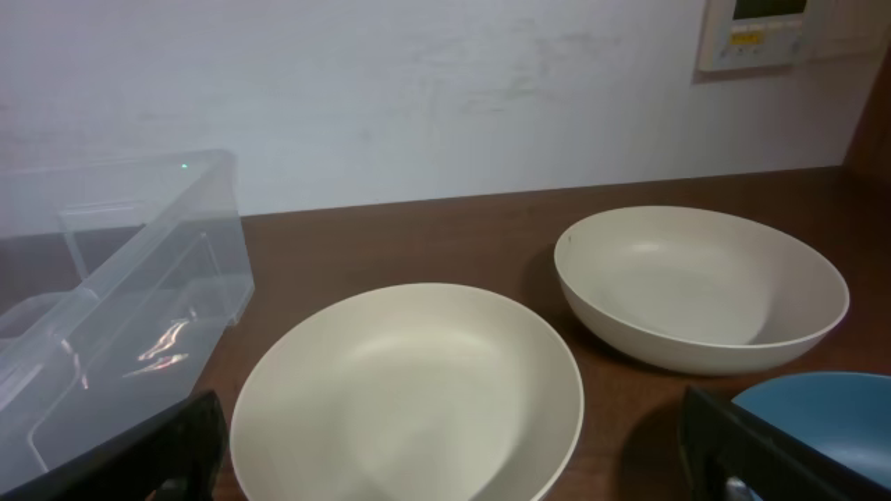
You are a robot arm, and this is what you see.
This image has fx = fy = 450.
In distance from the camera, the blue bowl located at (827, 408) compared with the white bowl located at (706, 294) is closer.
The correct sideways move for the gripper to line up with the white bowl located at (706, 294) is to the right.
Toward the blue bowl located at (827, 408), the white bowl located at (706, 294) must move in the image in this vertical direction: down.
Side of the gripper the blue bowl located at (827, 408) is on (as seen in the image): right
